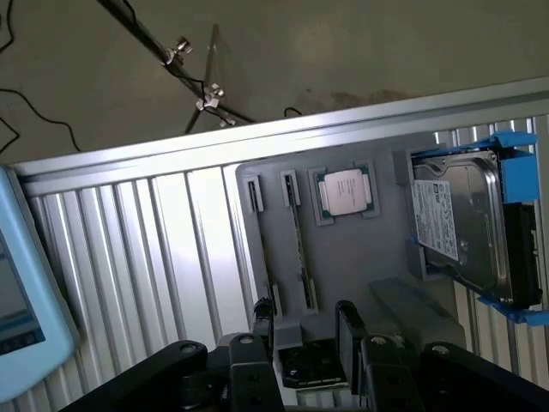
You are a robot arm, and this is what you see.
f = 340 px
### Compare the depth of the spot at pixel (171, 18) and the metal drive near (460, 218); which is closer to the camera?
the metal drive near (460, 218)

